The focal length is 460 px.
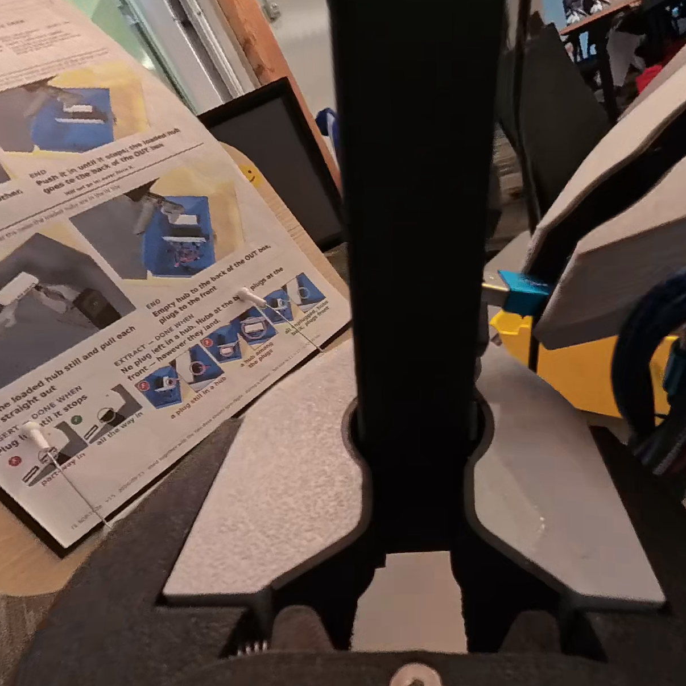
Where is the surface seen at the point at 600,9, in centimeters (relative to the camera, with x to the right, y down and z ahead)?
(193.2, -245.3, 326.8)

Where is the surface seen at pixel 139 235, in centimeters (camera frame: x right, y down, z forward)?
(-15.4, -8.2, 40.4)

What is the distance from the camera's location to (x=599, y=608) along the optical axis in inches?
2.14

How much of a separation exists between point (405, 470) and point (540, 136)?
1440 mm

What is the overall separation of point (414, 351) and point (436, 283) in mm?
12

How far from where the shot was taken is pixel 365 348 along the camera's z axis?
0.077 m

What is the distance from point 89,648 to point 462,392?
6.2 cm

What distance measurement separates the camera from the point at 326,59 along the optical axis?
203.43 inches

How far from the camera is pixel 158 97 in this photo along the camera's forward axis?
1.464ft

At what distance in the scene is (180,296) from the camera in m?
0.404

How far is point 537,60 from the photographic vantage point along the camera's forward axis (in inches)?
51.92

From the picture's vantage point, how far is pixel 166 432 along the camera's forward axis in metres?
0.372

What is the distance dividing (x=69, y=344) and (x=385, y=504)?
0.343 metres

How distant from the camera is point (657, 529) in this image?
0.063m

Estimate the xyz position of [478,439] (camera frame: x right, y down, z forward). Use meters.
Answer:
(0.029, 0.020, 0.090)

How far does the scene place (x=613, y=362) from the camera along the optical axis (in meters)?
0.088
